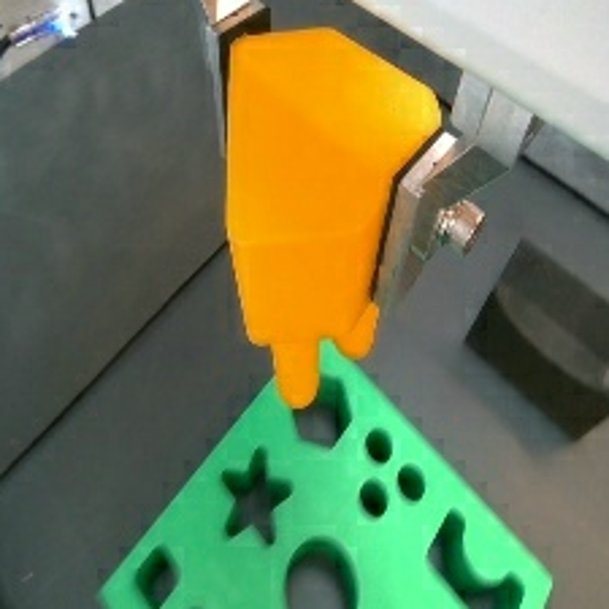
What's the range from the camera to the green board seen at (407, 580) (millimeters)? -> ~308 millimeters.
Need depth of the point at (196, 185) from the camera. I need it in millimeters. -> ~453 millimeters.
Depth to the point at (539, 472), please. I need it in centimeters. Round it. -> ~40 centimeters.
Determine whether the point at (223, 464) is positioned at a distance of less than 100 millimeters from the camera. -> No.
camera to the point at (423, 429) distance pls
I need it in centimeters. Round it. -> ~41 centimeters.
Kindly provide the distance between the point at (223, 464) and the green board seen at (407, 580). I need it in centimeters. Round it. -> ~15 centimeters.
